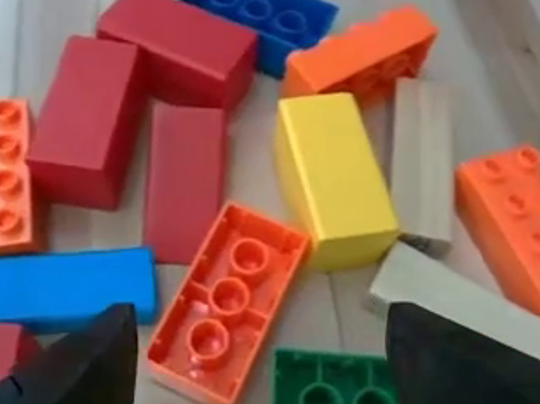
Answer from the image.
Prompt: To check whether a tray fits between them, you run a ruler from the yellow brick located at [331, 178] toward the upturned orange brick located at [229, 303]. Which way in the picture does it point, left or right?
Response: Left

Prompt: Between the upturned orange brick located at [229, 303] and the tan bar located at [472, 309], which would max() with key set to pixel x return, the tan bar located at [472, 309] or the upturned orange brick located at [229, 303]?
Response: The tan bar

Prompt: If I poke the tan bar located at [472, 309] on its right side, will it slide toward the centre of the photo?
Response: Yes

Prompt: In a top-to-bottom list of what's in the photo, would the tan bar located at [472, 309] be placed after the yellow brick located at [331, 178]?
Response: Yes

